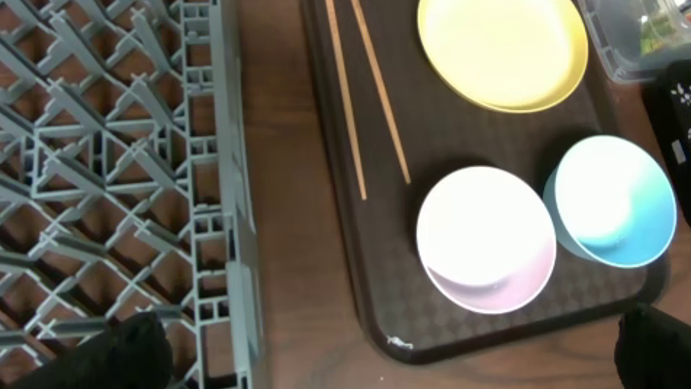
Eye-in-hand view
[INFO] required lateral move for the light blue bowl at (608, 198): Right.
[INFO] the light blue bowl forward separation from the gripper tips along the gripper's axis: 32.8 centimeters.
